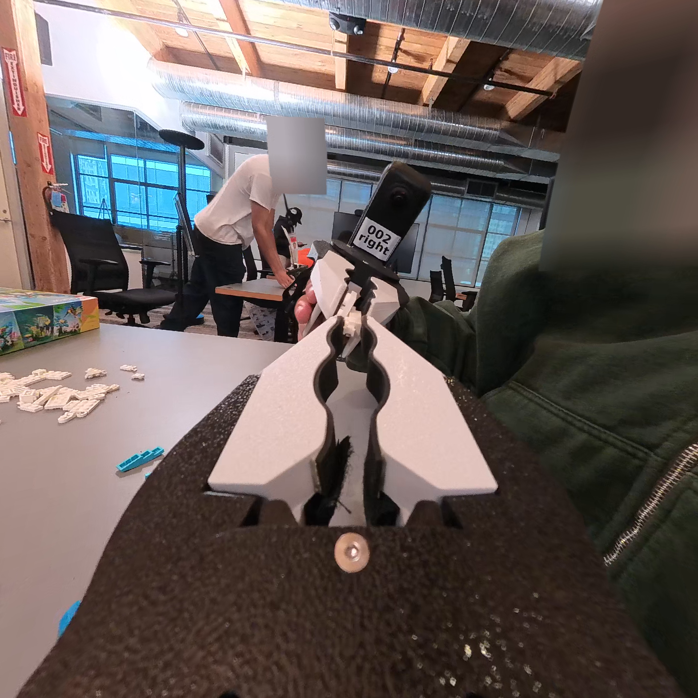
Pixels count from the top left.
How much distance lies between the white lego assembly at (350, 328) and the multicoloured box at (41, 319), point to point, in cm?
58.2
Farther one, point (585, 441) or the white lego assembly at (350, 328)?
point (585, 441)
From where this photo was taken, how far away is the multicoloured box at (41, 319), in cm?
46.3
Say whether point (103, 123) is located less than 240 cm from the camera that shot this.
nope
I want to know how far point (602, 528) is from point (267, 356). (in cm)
49.3
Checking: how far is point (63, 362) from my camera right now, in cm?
41.1
